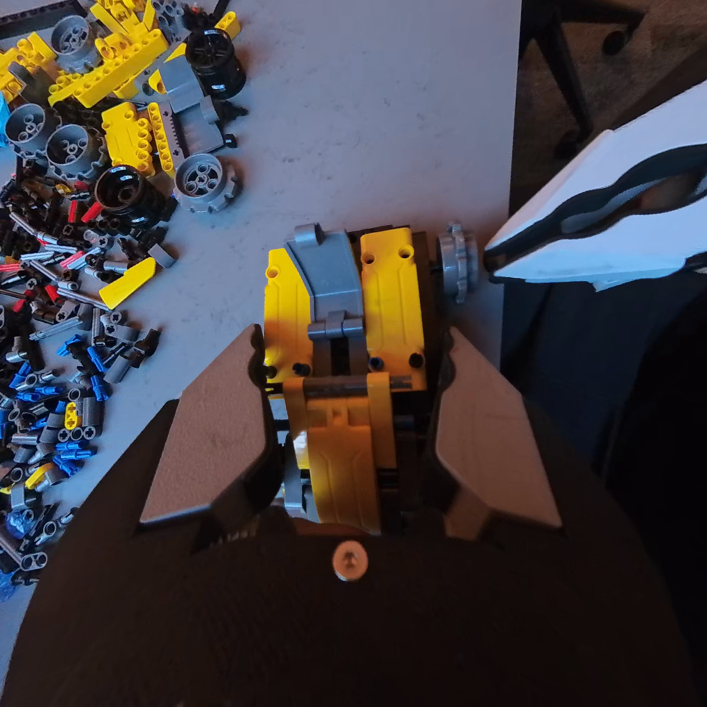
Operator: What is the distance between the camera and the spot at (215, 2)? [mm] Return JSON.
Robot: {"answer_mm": 218}
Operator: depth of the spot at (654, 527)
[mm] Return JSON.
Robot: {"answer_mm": 189}
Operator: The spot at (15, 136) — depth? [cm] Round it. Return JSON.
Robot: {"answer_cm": 20}
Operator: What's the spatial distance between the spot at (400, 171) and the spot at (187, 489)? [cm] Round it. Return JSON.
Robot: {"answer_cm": 19}
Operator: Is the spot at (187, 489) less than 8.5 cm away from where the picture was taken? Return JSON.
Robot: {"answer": true}
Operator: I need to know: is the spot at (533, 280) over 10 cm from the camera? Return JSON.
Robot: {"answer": true}
